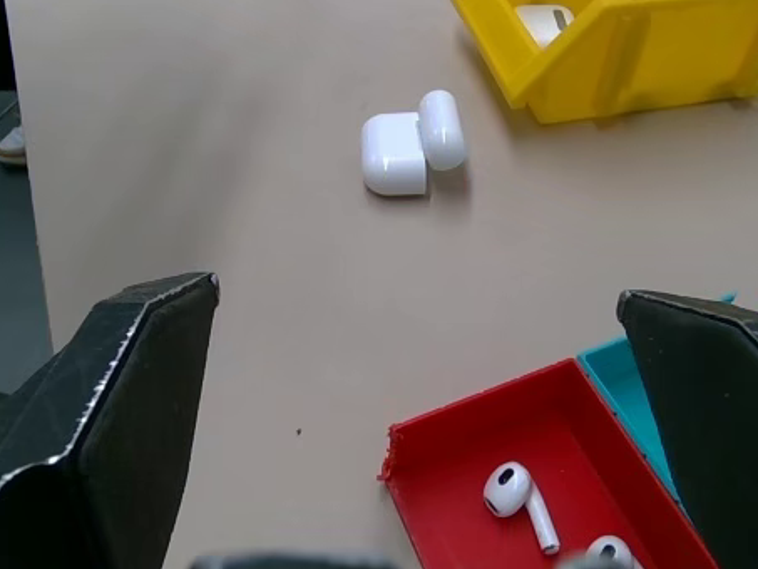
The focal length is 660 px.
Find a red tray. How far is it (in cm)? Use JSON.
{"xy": [544, 420], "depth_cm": 24.7}
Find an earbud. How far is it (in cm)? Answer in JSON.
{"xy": [511, 487], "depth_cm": 22.2}
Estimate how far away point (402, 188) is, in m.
0.325
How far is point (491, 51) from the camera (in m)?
0.368
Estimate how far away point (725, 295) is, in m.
0.283
